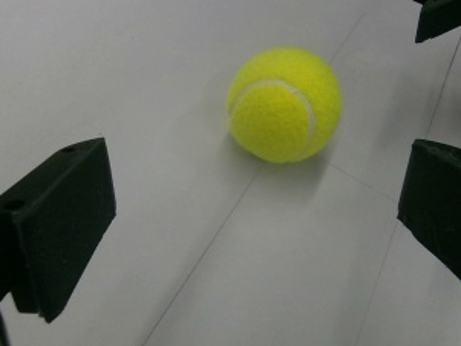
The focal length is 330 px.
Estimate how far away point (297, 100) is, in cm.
16.7
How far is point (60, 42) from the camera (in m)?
0.238
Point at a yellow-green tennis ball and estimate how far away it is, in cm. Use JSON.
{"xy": [284, 98], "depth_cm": 16.6}
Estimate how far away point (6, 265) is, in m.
0.066
